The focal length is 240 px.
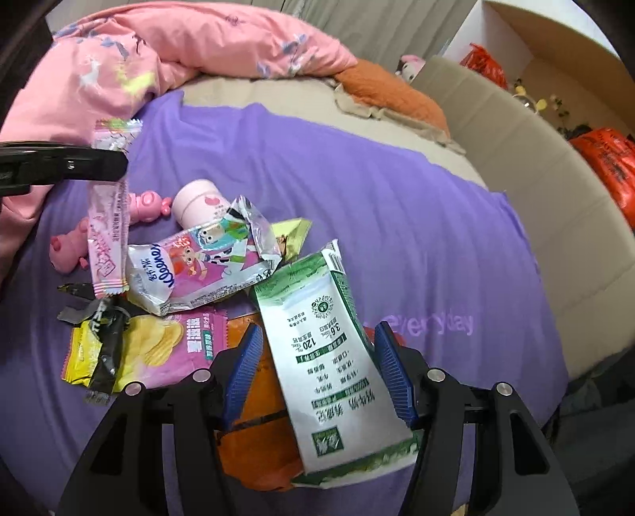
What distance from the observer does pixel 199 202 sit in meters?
0.183

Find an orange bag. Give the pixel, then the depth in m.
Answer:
(258,436), 0.110 m

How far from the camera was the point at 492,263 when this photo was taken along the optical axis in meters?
0.352

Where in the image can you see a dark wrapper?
(103, 329)

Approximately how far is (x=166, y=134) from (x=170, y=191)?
0.377 ft

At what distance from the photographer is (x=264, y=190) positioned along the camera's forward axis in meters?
0.258

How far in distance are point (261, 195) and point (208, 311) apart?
143 mm

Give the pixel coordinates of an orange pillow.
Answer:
(397, 99)

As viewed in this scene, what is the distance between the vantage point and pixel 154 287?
135mm

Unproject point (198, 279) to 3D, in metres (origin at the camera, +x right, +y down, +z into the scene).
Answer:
(-0.078, 0.008, 0.147)

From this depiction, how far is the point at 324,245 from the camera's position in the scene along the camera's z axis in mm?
246

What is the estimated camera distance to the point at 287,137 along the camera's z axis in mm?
340

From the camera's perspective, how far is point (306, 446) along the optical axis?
0.300ft

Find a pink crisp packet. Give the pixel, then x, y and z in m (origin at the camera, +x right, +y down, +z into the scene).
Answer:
[178, 345], at (-0.089, 0.050, 0.132)

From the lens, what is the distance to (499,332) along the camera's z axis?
10.51 inches

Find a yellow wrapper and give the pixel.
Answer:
(79,357)

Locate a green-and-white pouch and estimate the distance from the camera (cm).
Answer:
[337,369], 11.3 cm

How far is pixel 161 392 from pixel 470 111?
108.7cm

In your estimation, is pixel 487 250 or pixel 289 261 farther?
pixel 487 250

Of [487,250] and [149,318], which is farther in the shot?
[487,250]

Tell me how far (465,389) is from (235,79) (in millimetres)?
674

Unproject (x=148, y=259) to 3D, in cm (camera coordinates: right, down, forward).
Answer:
(-11.2, -0.4, 13.4)

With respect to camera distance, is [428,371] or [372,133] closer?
[428,371]
